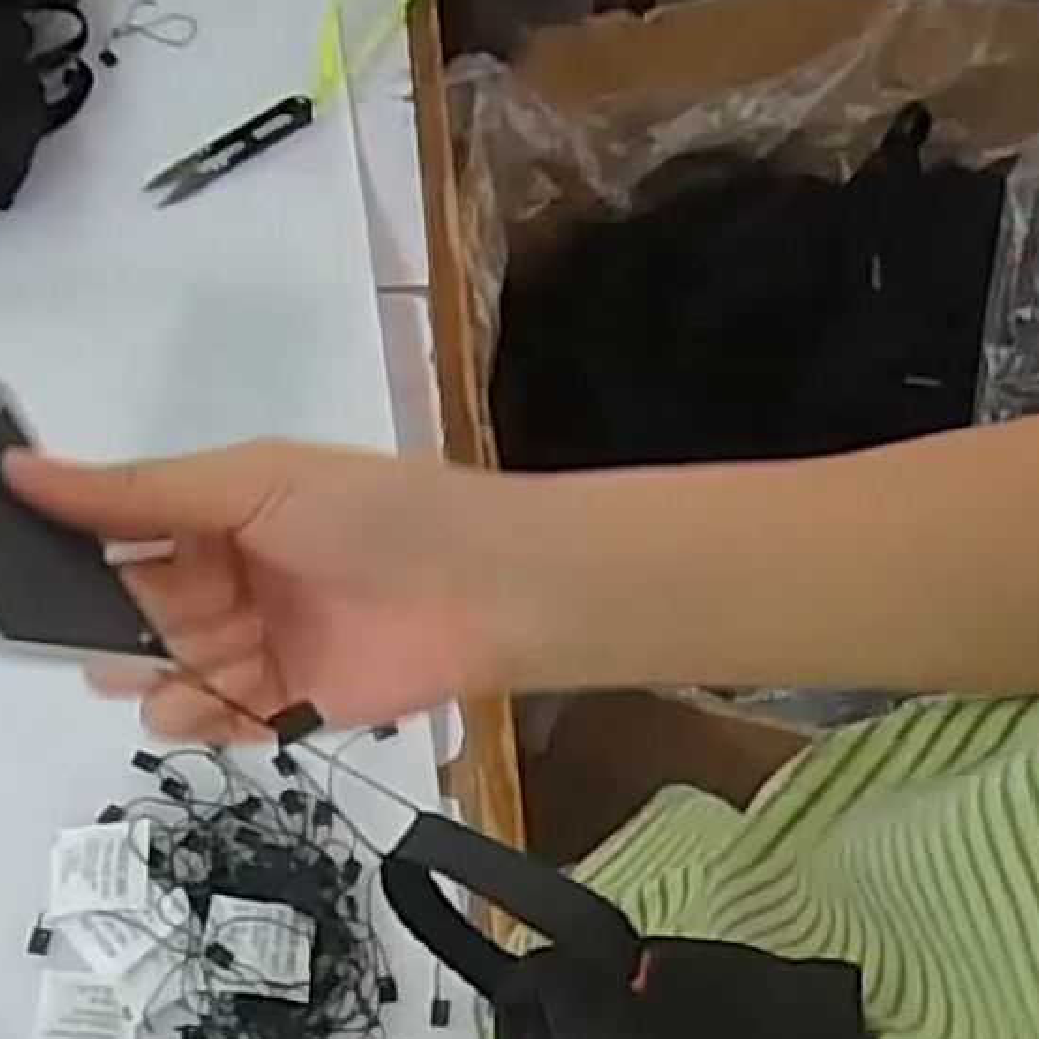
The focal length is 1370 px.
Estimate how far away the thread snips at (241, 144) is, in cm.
72.8
